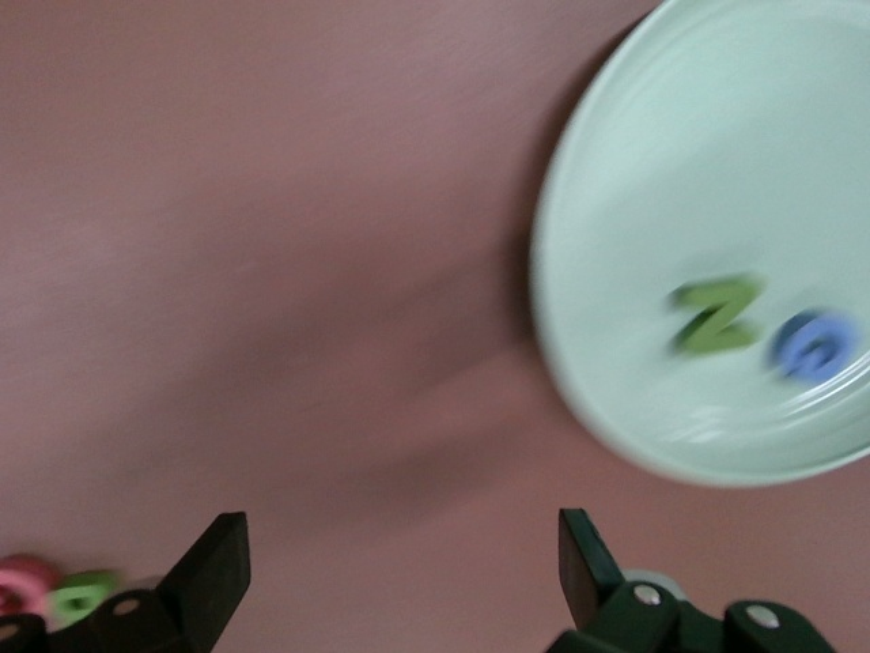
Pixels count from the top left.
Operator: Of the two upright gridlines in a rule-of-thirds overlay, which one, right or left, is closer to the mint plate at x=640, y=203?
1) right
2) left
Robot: 1) right
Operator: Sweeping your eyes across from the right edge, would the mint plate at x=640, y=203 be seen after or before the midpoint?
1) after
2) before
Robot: 2) before
